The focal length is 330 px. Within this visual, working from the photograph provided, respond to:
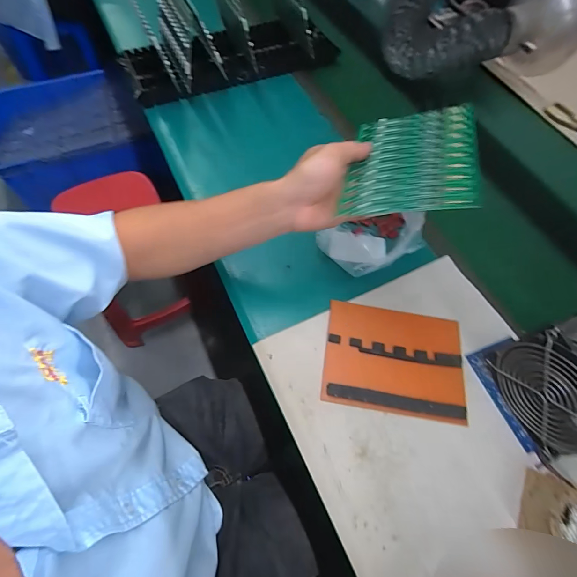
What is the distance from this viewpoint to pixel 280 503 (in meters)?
0.516

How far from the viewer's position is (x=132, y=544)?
268mm

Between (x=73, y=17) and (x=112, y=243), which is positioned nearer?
(x=112, y=243)

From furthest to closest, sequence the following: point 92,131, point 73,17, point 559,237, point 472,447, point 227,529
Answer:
point 73,17
point 92,131
point 559,237
point 227,529
point 472,447

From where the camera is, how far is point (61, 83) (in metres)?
1.215

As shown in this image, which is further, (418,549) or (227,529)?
(227,529)

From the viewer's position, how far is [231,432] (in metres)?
0.551

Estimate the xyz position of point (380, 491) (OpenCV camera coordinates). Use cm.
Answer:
(9.7, 21.5, 35.0)

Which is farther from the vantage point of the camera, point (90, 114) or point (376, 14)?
point (90, 114)

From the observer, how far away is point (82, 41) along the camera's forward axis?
4.290 ft

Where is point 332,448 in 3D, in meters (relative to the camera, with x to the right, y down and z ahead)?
(0.049, 0.177, 0.366)

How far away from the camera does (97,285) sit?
13.95 inches

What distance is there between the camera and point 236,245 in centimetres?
37.4

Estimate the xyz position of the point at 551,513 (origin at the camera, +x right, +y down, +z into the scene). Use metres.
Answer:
(0.248, 0.212, 0.312)

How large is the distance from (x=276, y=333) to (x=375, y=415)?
0.498ft

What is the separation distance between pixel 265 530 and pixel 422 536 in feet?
0.812

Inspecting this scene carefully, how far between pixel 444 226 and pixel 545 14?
519mm

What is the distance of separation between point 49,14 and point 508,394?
1749 millimetres

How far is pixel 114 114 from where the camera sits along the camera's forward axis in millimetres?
1141

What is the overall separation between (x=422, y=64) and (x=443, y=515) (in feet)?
2.337

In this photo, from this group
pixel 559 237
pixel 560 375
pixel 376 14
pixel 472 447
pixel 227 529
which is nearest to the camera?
pixel 560 375

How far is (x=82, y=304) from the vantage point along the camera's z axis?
0.328 m

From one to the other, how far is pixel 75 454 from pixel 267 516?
35.4cm
